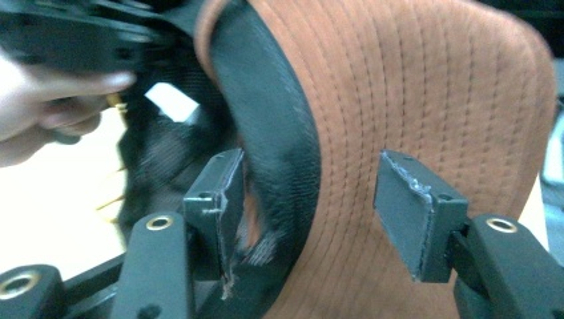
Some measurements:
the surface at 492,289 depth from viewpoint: 56 mm.
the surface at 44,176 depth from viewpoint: 476 mm.
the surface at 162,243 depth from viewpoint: 63 mm.
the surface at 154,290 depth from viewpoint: 51 mm.
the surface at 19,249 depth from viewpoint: 355 mm.
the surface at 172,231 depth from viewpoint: 67 mm.
